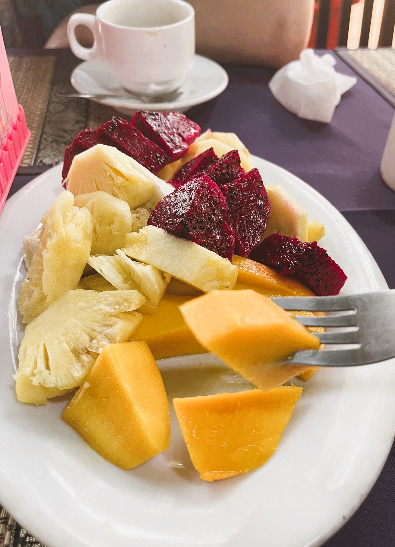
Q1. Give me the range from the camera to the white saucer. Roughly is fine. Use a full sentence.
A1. The camera is separated from the white saucer by 47 cm.

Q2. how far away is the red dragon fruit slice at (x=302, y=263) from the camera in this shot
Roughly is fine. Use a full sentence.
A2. Measured from the camera, the red dragon fruit slice at (x=302, y=263) is 32 cm away.

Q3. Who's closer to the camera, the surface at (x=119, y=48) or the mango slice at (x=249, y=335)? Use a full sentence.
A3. Between the surface at (x=119, y=48) and the mango slice at (x=249, y=335), the one closer to the camera is the mango slice at (x=249, y=335).

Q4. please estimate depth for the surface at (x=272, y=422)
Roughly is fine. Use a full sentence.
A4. Looking through the camera, the surface at (x=272, y=422) is about 28 cm away.

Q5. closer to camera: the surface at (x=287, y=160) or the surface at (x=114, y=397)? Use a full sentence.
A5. The surface at (x=287, y=160) and the surface at (x=114, y=397) differ in depth, and the closer of them is the surface at (x=114, y=397).

